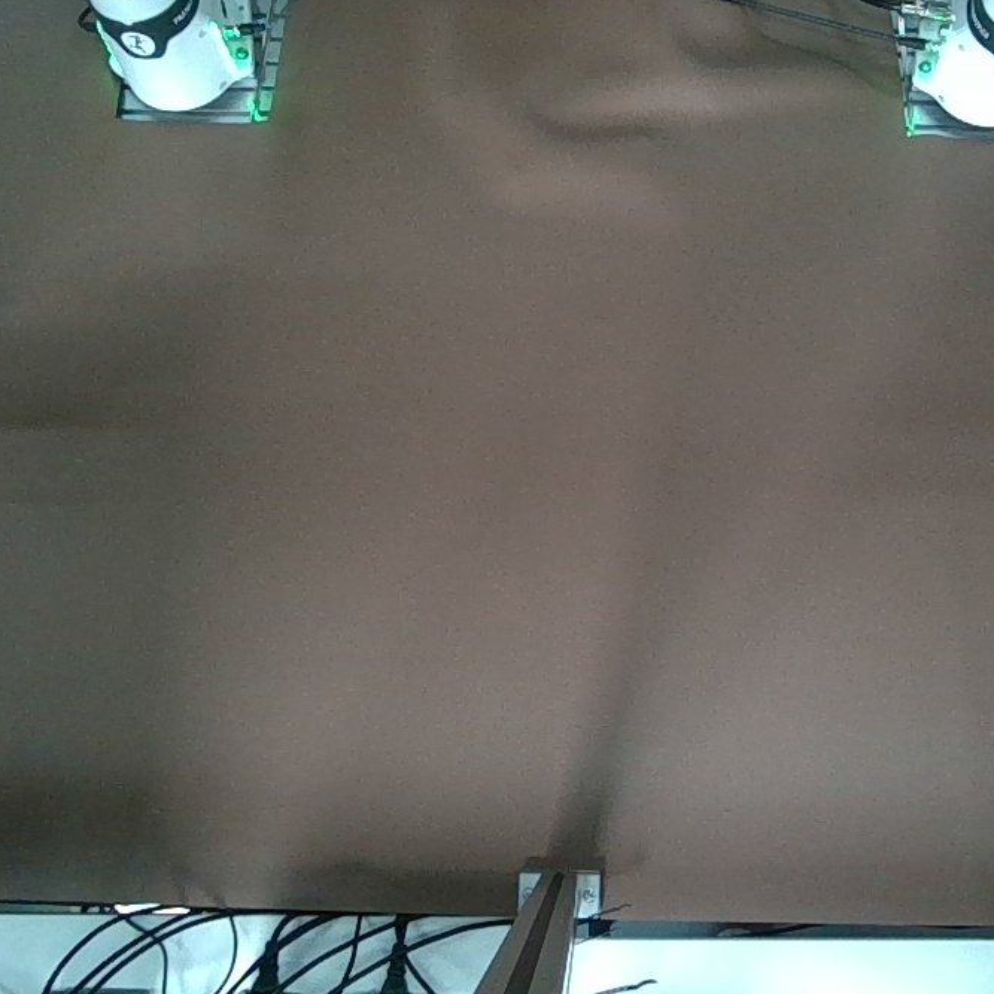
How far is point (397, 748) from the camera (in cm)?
100.3
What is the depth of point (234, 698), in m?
1.02
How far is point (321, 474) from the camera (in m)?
1.10
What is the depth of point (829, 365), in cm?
114.0
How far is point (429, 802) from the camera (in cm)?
98.6
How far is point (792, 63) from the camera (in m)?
1.26
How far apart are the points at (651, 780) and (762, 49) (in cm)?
92.2
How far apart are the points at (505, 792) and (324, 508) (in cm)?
36.7
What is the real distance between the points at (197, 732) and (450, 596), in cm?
29.3
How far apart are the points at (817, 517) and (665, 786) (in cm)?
33.4
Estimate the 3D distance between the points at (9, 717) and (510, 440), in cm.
60.0
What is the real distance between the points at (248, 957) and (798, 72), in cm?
119.9
